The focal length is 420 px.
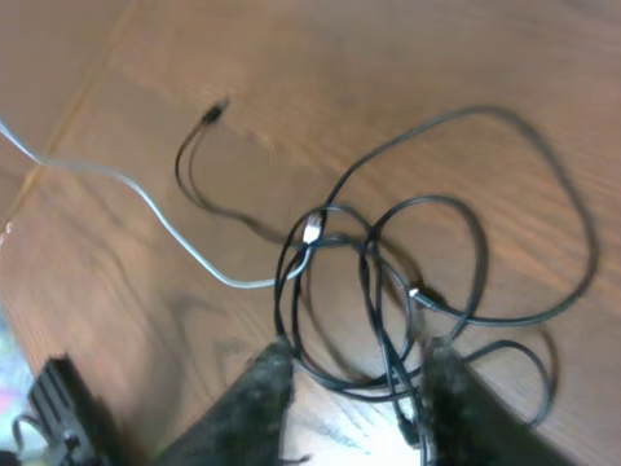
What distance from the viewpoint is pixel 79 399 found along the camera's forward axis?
1.774 feet

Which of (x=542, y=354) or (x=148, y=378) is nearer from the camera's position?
(x=542, y=354)

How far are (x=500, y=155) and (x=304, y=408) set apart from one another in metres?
0.28

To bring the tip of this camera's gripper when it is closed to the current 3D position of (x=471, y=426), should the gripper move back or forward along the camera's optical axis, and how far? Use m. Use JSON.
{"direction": "back", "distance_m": 0.032}

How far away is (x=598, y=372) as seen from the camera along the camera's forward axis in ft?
0.85

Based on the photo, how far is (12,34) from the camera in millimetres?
710

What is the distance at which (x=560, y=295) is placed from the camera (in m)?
0.28

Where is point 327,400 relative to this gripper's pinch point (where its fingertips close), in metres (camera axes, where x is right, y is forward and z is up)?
(0.008, 0.271, -0.111)

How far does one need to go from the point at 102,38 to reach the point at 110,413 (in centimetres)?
64.5

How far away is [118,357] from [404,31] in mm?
508

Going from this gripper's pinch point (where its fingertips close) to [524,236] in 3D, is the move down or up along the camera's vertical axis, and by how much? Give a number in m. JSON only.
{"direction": "up", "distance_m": 0.032}

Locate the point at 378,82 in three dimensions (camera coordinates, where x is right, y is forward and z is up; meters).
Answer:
(0.071, 0.428, 0.156)

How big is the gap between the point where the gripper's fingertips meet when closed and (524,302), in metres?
0.25

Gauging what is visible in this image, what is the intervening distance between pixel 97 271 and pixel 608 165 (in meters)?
0.62

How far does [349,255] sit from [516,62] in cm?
22.5

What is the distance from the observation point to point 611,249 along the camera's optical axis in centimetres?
27.3

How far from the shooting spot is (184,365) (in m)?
0.47

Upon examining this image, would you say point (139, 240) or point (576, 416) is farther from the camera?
point (139, 240)

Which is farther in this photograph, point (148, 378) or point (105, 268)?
point (105, 268)

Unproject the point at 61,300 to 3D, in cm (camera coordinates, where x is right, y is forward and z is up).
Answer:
(-36.6, 65.1, -10.0)

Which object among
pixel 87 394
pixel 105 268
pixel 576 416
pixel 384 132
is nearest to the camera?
pixel 576 416

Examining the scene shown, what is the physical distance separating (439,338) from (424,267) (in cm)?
5.9

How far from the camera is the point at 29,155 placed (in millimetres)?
801

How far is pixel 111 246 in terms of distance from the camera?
616mm

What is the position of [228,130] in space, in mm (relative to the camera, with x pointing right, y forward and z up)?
(-102, 542, 130)

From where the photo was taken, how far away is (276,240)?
17.62 inches

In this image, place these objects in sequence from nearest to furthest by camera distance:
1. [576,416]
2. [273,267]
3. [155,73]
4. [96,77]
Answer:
[576,416], [273,267], [155,73], [96,77]
